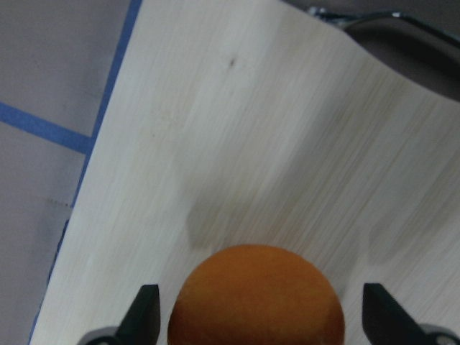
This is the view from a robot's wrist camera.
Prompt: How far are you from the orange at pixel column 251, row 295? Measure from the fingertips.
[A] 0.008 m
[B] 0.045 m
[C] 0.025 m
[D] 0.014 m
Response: [B] 0.045 m

